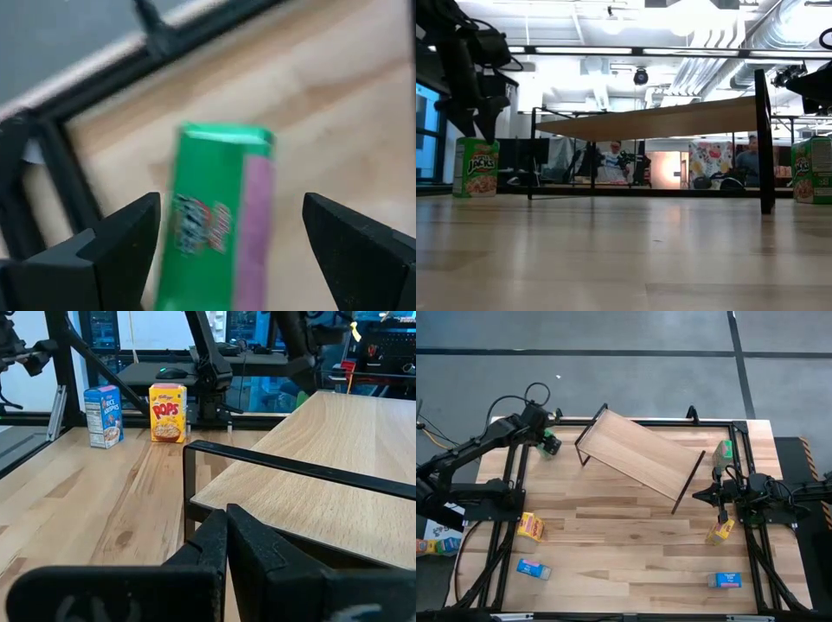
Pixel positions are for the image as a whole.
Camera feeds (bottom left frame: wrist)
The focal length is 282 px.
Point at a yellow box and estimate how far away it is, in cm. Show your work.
Location: (166, 413)
Edges: (167, 384), (167, 441)
Size in the image = 441 - 384 = 57 px
Physical size: about 12.7 cm
Depth = focal length * physical size / size in the image = 282 * 12.7 / 57 = 62.8 cm
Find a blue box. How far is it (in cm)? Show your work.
Location: (103, 416)
Edges: (101, 386), (107, 447)
Size in the image = sqrt((107 - 101)^2 + (447 - 386)^2) = 61 px
Physical size: about 12.8 cm
Depth = focal length * physical size / size in the image = 282 * 12.8 / 61 = 59.2 cm
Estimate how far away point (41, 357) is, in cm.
60.7
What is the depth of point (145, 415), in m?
0.75
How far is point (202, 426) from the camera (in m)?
0.72
